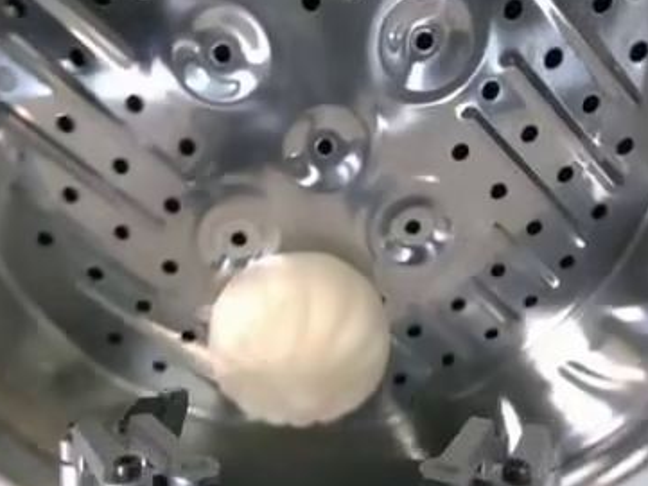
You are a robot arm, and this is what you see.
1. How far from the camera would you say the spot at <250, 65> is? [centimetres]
21
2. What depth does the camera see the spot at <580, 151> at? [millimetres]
242
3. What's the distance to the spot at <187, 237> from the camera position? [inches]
9
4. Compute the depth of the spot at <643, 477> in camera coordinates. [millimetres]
508
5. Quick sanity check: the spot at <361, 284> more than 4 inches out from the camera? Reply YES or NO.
YES
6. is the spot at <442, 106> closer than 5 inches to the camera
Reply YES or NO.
NO
